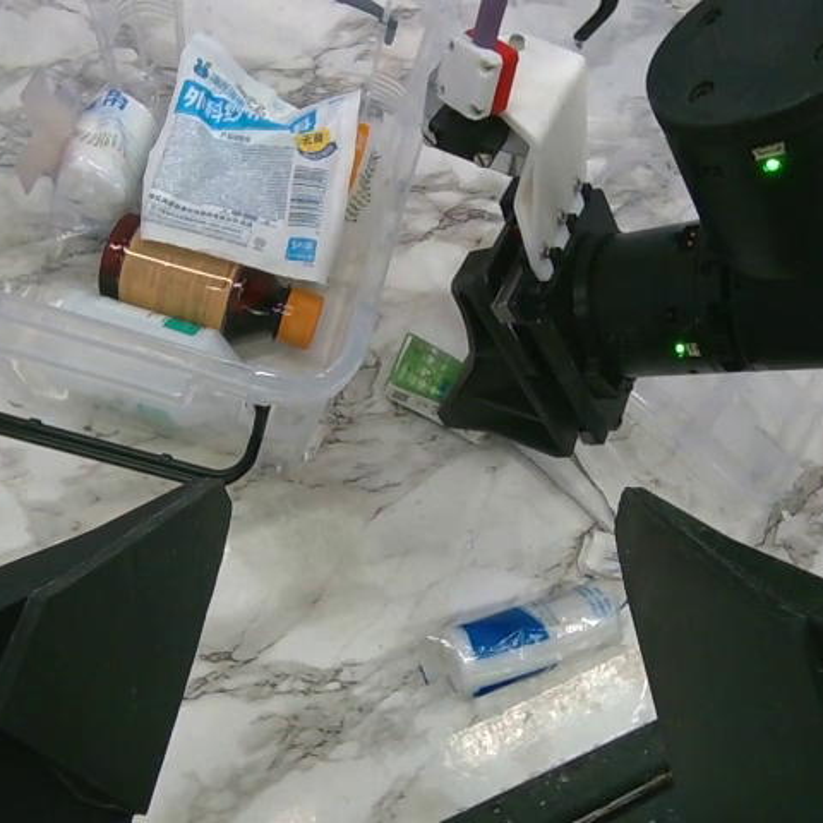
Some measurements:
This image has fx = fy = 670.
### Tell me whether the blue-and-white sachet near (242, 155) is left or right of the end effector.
Left.

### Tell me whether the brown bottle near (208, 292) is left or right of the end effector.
Left.

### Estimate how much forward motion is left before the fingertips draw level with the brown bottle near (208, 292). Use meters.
Approximately 0.160 m.

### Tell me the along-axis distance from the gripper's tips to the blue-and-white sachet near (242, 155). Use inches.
Approximately 8.6 in.

